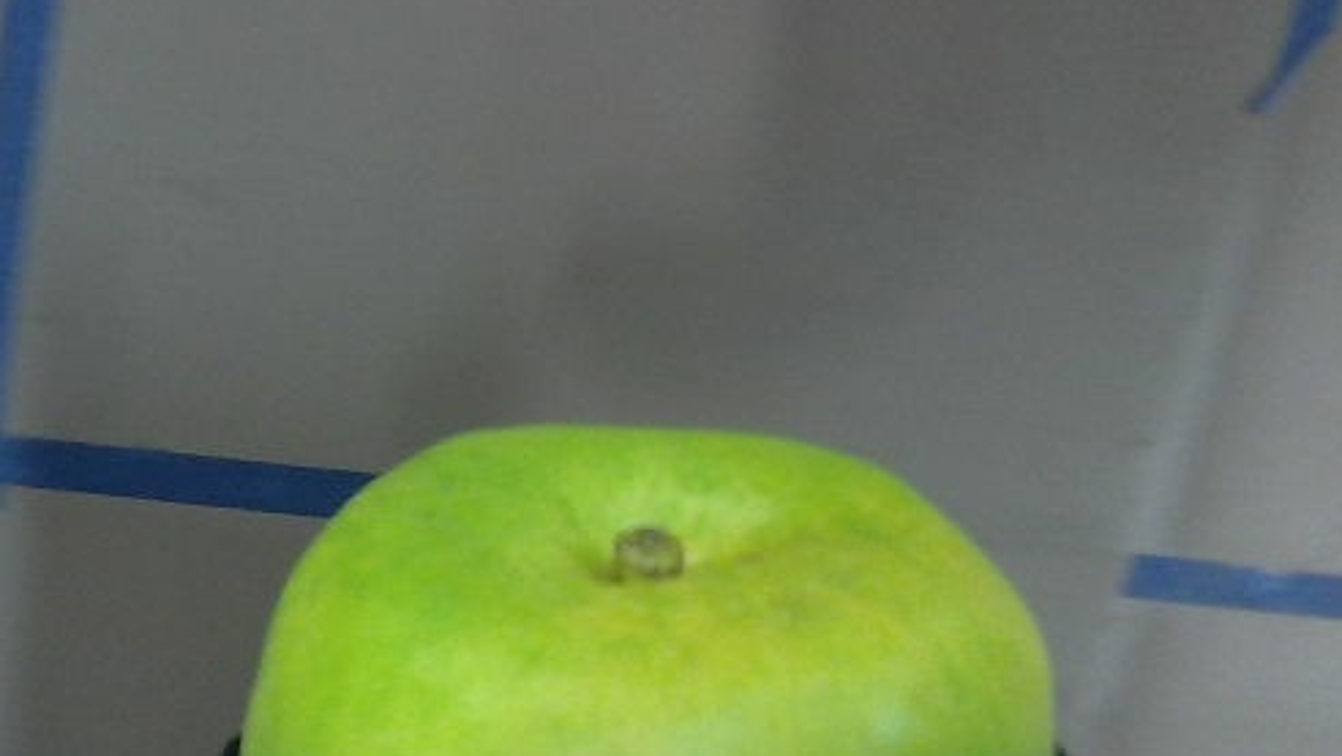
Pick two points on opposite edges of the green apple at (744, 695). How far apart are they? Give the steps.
Real size ≈ 9.5 cm
Edge pixels: (252, 695), (1051, 695)
Size in the image = 1051 - 252 = 799 px
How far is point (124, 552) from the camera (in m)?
0.245
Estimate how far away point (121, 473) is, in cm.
24.2
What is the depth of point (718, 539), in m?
0.155
